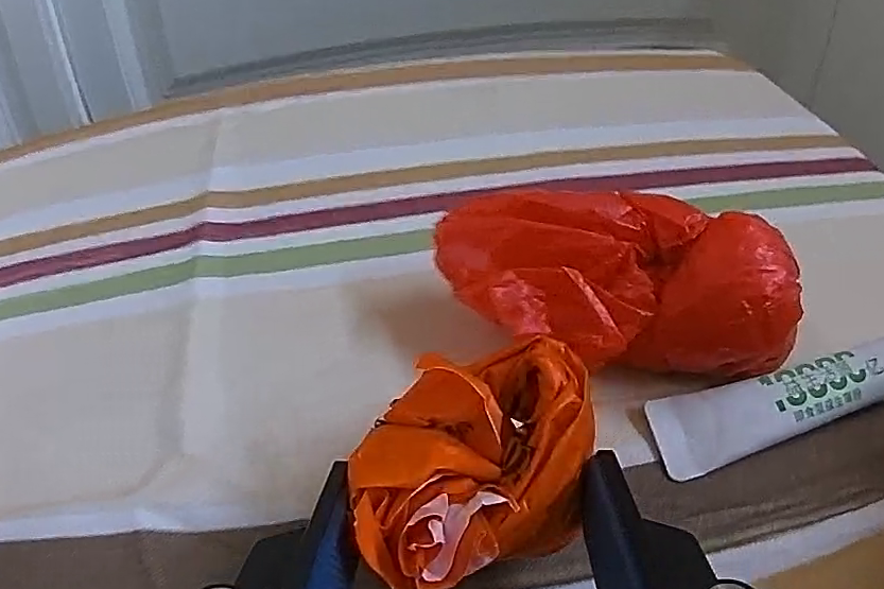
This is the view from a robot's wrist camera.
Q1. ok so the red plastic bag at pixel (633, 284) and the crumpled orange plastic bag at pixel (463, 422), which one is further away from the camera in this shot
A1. Probably the red plastic bag.

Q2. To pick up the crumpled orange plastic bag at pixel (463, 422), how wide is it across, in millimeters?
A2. Roughly 42 mm.

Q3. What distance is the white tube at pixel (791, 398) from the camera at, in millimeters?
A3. Close to 158 mm.

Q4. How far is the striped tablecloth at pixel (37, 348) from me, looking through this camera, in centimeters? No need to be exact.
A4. 18 cm.

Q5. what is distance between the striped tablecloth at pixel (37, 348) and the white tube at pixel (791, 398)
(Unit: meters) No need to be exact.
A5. Estimated: 0.23 m.

